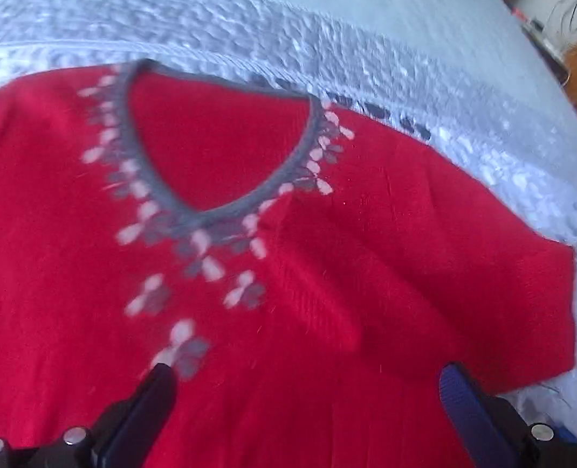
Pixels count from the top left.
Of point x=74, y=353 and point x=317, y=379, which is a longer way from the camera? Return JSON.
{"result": "point x=317, y=379"}

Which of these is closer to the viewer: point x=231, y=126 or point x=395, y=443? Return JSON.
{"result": "point x=395, y=443"}

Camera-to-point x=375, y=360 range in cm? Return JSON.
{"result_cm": 18.4}

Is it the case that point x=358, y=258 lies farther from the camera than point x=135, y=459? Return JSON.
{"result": true}

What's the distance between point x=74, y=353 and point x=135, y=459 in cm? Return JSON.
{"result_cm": 9.0}

